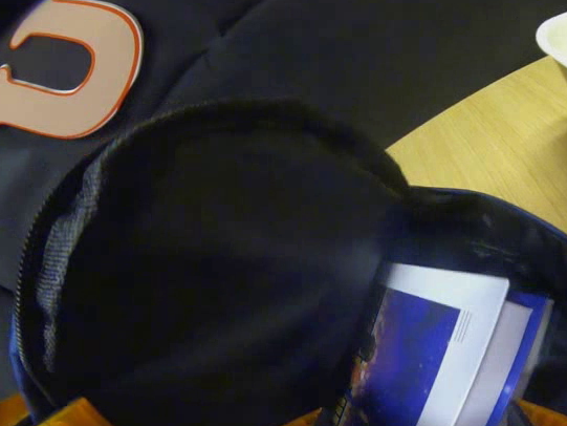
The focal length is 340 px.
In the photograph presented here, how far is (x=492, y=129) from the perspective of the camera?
371mm

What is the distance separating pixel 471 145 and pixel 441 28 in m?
0.186

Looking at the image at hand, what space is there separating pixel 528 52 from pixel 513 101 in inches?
4.14

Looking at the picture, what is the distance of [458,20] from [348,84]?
0.588 ft

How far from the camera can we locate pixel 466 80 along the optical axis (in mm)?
407

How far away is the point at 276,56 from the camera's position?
15.97 inches

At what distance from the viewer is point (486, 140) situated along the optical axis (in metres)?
0.369

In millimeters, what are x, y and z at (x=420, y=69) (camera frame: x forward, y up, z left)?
(396, 229, -162)

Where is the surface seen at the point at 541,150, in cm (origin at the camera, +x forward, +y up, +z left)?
(29.5, 9.6, -27.7)

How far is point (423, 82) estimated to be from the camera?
0.416m

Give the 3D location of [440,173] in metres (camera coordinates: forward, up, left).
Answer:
(0.404, 0.064, -0.199)

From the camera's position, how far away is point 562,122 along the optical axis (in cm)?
28.9

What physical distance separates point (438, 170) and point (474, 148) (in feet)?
0.194

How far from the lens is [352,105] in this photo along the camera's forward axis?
46.4 centimetres

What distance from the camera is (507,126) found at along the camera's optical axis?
0.353 metres

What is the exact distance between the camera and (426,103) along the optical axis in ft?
1.477

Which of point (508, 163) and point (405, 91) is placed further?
point (405, 91)

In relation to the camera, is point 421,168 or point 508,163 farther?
point 421,168

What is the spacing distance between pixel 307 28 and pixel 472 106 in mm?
268

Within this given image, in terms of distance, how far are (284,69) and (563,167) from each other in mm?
366
